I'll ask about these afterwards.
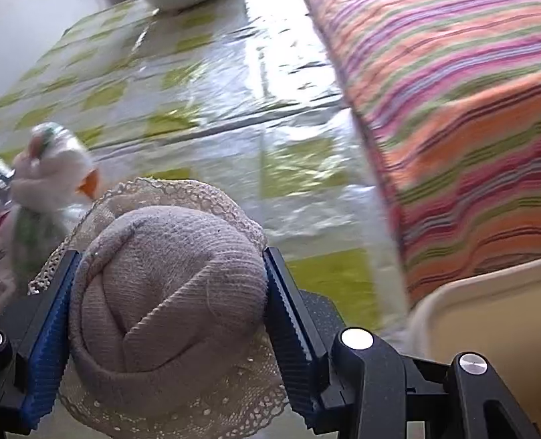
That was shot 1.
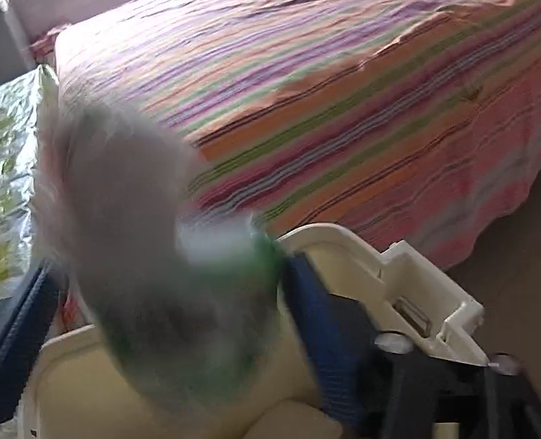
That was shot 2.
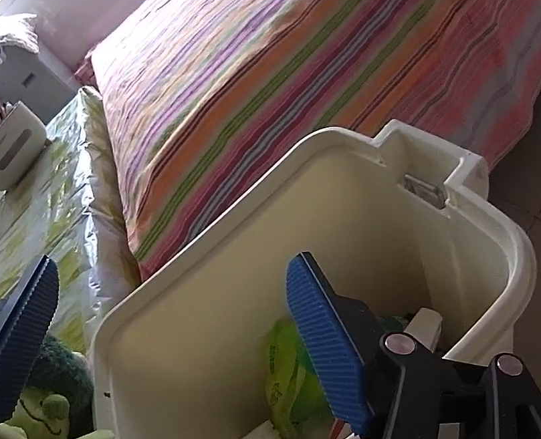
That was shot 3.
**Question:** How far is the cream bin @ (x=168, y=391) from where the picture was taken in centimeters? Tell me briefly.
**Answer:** Roughly 25.7 centimetres from the viewpoint.

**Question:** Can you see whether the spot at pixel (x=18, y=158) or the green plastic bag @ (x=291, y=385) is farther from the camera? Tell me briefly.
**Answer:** The spot at pixel (x=18, y=158).

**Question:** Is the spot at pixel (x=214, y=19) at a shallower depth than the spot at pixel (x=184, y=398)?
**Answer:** No

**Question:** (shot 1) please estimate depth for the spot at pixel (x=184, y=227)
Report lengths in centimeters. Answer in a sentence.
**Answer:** The depth is 9.6 centimetres.

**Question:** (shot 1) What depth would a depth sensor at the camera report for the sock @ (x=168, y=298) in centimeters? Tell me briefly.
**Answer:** Roughly 8.6 centimetres from the viewpoint.

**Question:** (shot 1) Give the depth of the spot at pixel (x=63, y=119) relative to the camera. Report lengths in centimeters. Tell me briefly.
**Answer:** About 44.1 centimetres from the camera.

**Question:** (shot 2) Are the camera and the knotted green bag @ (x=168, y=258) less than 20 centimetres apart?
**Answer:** Yes

